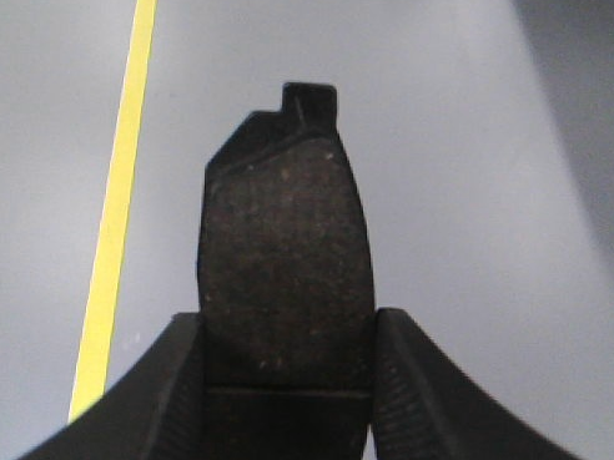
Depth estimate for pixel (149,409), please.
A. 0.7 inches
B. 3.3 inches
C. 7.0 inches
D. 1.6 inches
B. 3.3 inches
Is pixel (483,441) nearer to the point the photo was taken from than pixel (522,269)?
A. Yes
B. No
A. Yes
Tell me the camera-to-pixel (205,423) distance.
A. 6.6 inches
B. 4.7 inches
B. 4.7 inches
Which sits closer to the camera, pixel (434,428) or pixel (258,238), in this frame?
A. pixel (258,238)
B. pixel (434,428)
B. pixel (434,428)
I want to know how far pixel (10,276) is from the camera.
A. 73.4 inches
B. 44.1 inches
B. 44.1 inches
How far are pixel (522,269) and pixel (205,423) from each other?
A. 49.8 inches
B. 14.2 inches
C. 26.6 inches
A. 49.8 inches
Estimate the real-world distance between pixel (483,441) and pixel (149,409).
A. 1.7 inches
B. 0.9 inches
A. 1.7 inches
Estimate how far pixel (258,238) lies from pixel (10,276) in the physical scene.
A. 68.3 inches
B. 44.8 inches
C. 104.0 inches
B. 44.8 inches
